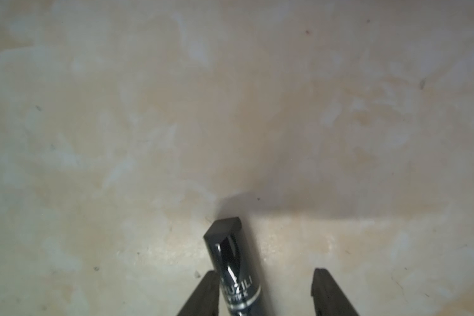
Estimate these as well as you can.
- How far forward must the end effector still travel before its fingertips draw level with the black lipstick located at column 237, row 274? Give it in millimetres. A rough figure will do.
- 7 mm
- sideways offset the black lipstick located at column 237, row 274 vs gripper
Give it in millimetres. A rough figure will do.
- left: 14 mm
